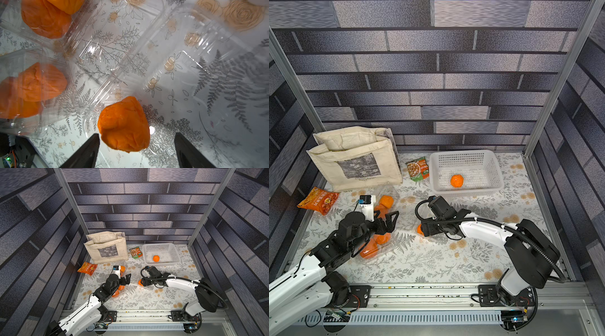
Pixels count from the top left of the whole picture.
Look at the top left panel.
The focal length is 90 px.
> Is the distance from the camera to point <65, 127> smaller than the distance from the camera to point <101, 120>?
no
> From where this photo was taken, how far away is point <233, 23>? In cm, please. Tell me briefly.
The picture puts point <233, 23> at a depth of 11.7 cm.
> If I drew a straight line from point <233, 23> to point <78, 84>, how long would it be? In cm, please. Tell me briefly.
distance from point <233, 23> to point <78, 84> is roughly 26.2 cm
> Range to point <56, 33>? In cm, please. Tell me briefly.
The distance from the camera to point <56, 33> is 17.6 cm.
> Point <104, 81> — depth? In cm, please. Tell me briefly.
The distance between the lens and point <104, 81> is 17.6 cm.
